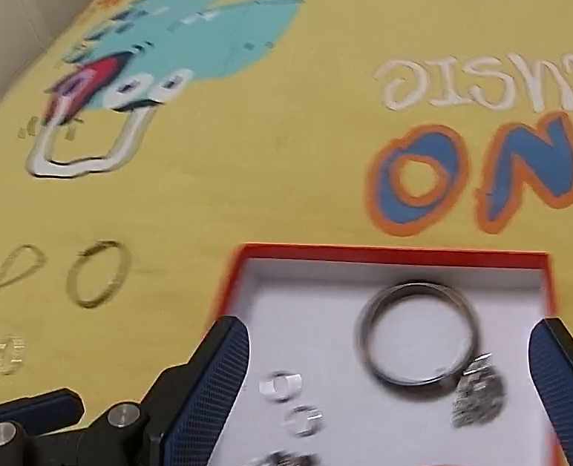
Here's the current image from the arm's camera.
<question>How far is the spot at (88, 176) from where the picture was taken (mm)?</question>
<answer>508 mm.</answer>
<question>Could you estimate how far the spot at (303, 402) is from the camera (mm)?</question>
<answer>271 mm.</answer>
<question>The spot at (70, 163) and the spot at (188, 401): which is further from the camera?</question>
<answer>The spot at (70, 163).</answer>
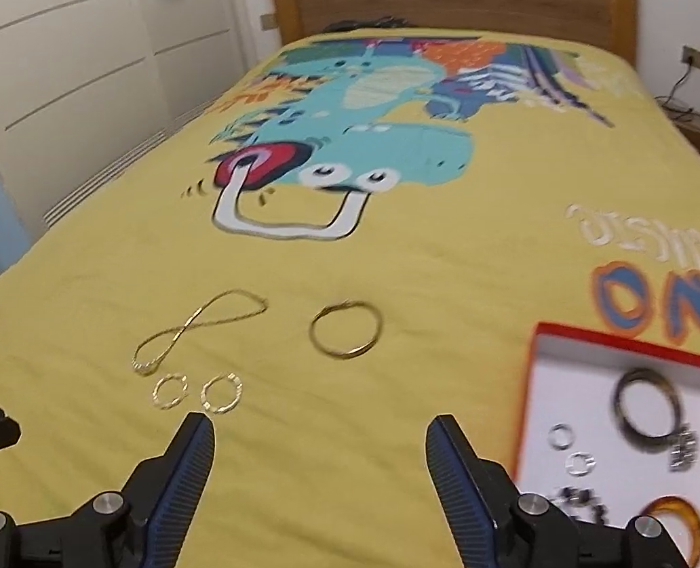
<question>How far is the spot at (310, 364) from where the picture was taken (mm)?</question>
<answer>372 mm.</answer>
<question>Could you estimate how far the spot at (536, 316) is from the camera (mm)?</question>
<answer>374 mm.</answer>
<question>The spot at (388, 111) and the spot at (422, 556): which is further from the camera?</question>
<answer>The spot at (388, 111).</answer>
